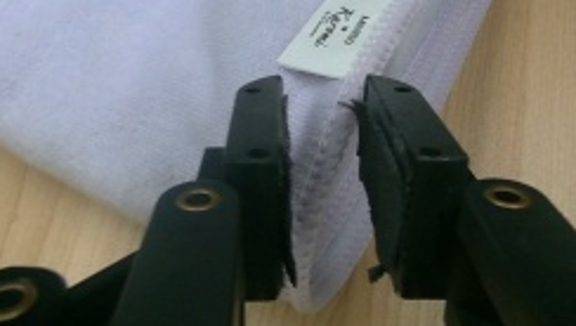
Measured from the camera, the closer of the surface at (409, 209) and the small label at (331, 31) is the surface at (409, 209).
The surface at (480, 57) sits 6.5 inches from the camera.
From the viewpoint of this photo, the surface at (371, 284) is 5.4 inches away.
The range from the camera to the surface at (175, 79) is 5.6 inches.
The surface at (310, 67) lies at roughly 4.9 inches from the camera.
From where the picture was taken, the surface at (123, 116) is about 5.4 inches away.
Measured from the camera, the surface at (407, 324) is 5.3 inches away.
